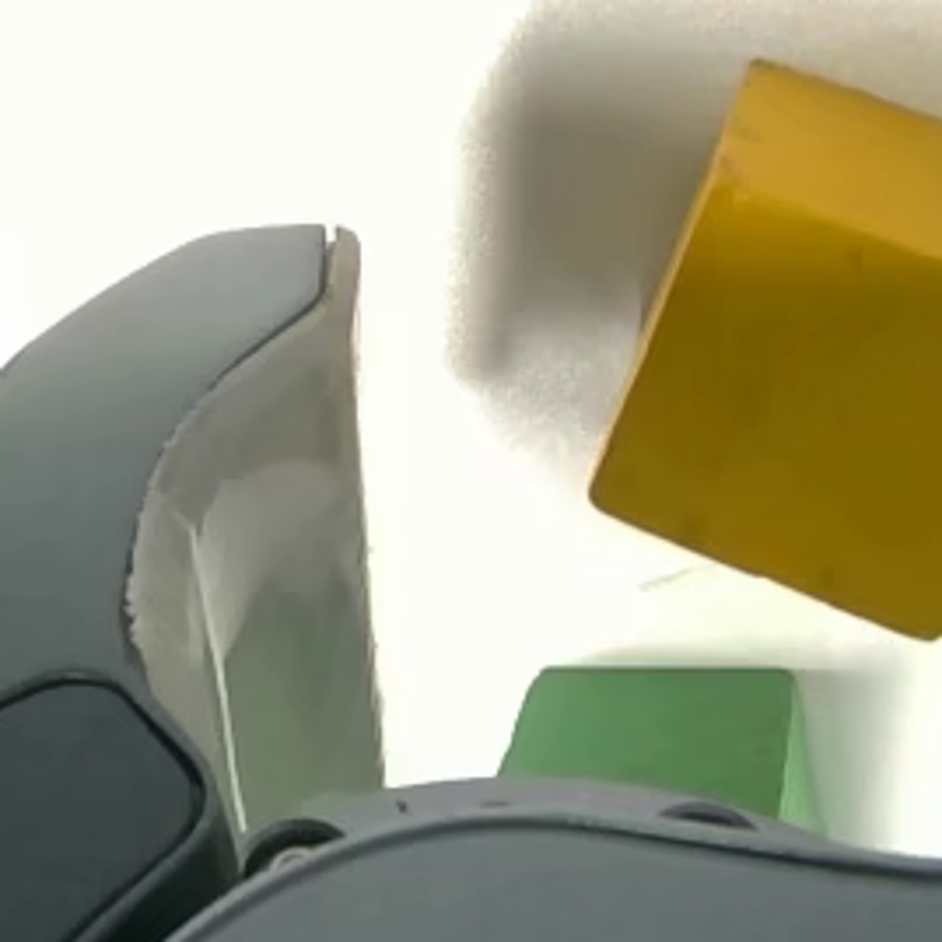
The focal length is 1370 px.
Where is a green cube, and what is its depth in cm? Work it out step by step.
Location: (653, 733)
Edges: (523, 701), (803, 750)
Size in pixels = √((803 − 523)² + (750 − 701)²) = 284 px
True size ≈ 4.2 cm
Distance = focal length × true size ÷ size in pixels = 1370 × 4.2 ÷ 284 = 20.3 cm
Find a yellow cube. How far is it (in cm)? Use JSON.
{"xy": [863, 344], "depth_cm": 13.1}
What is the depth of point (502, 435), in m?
0.20
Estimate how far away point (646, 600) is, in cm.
19.9
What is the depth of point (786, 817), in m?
0.18
